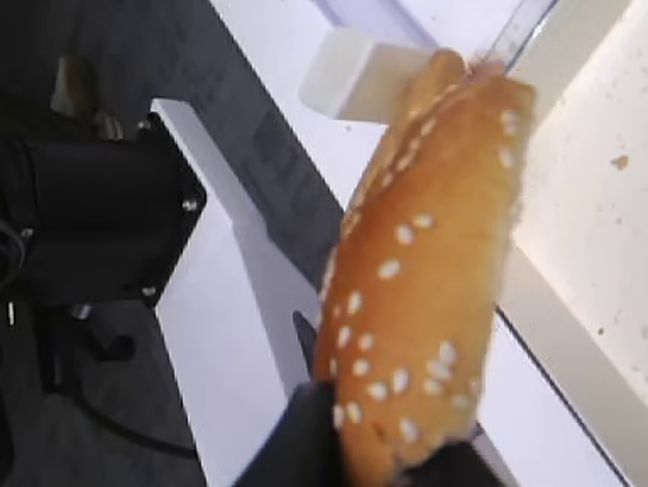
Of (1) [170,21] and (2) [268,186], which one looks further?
(1) [170,21]

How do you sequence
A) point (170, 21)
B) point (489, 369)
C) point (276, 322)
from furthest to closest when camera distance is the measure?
point (170, 21) → point (276, 322) → point (489, 369)

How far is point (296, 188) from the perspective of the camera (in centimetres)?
159.7

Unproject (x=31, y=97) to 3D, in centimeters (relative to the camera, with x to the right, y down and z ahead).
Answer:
(-92.7, -46.6, 268.7)

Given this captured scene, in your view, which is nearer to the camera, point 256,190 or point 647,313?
point 647,313

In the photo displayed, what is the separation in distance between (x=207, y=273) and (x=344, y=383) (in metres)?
0.38

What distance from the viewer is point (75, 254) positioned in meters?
0.45

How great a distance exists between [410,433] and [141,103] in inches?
82.35

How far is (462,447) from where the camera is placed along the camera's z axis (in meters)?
0.10

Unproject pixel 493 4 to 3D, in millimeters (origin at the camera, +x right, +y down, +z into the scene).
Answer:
(69, -98, 333)

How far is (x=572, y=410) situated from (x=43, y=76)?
2.58 meters

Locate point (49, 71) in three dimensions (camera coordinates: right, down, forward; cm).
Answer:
(-82.7, -52.1, 255.5)

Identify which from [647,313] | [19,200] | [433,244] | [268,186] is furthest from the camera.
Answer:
[268,186]

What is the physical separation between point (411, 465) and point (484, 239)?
2.6cm

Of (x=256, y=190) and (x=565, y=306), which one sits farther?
(x=256, y=190)

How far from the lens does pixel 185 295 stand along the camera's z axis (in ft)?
1.62

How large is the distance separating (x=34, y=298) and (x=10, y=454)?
238.8 centimetres

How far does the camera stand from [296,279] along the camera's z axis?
481 millimetres

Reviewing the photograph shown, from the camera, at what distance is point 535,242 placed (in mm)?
315

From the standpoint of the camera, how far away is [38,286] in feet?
1.49

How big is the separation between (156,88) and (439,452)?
2.02 metres

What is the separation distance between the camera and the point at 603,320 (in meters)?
0.29

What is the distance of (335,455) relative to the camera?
0.10 metres
